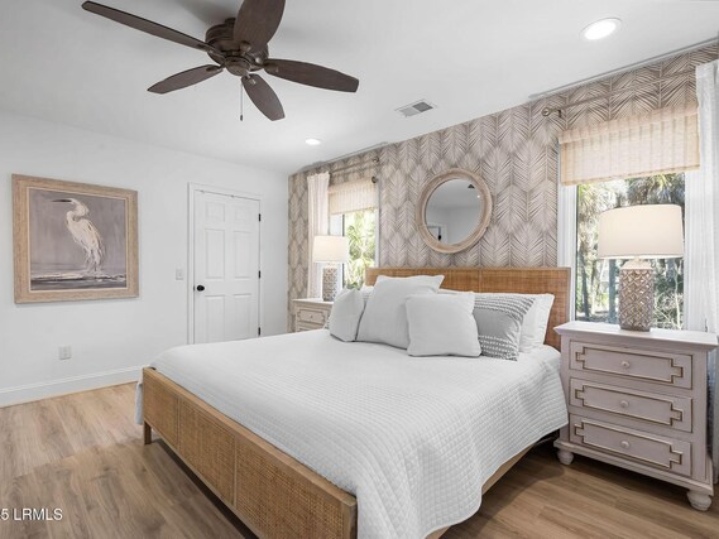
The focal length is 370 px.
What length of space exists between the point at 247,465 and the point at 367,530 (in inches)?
25.2

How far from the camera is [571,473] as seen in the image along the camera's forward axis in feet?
6.90

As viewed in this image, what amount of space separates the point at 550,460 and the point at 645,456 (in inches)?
20.2

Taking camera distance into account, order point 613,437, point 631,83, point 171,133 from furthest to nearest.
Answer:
point 171,133 > point 631,83 > point 613,437

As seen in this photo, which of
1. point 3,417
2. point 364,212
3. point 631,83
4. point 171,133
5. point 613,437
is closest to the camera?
point 613,437

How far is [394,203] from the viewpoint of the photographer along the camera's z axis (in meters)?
3.81

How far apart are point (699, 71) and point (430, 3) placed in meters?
1.60

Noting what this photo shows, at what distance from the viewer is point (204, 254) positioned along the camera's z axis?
4.38 metres

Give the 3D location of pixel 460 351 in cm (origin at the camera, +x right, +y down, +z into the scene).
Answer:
(57, 47, 210)

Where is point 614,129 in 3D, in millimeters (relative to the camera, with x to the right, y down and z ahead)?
(1673, -918, 2414)

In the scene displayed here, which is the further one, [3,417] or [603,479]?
[3,417]

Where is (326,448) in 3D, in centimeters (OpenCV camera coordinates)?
(-11, 58, 122)

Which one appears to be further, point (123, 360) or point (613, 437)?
point (123, 360)

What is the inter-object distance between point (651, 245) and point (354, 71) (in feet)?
6.64

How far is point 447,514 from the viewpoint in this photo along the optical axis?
129 centimetres

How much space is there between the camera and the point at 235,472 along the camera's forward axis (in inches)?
61.5

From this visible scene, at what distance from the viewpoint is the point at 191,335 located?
170 inches

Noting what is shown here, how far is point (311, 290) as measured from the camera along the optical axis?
15.2 ft

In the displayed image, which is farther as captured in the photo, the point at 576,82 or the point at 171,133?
the point at 171,133

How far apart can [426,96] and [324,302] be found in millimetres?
2164

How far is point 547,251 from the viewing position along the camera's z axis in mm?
2745

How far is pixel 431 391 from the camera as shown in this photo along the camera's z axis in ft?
5.05

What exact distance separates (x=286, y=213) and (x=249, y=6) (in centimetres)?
373
